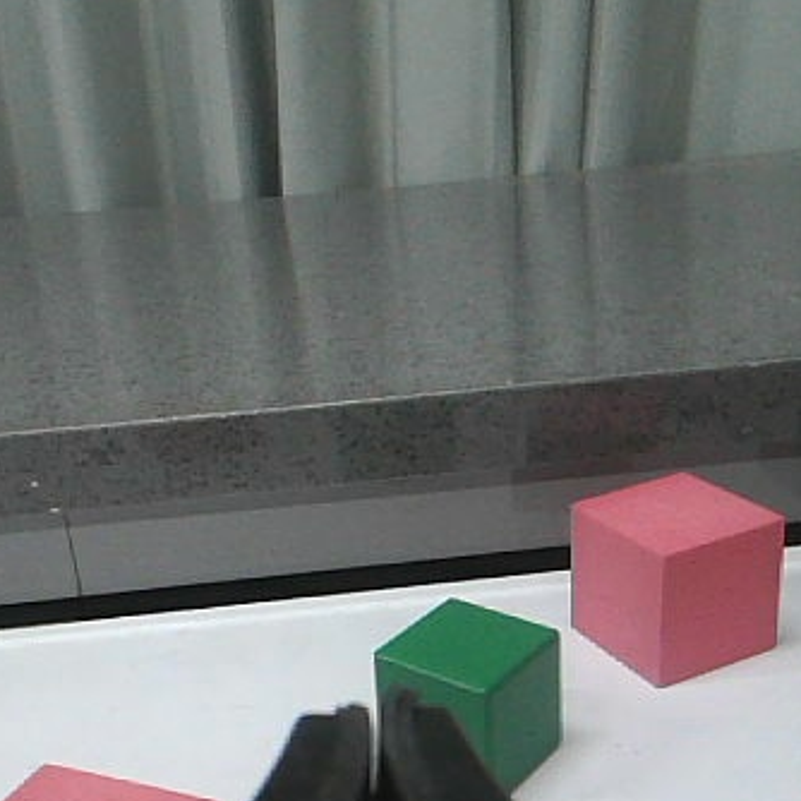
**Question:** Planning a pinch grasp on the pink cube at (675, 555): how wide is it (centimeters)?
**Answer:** 8.2 centimeters

